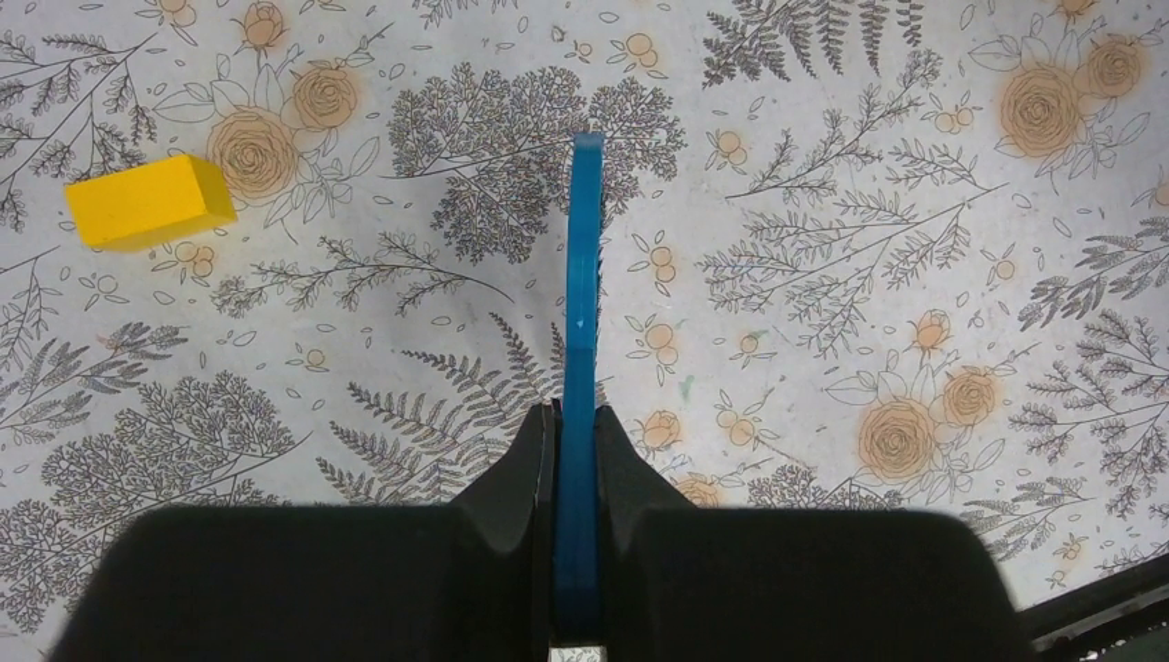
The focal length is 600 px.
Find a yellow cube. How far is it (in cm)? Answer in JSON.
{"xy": [160, 200], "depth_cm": 23.3}
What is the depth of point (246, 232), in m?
0.261
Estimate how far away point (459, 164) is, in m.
0.265
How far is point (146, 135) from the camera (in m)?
0.256
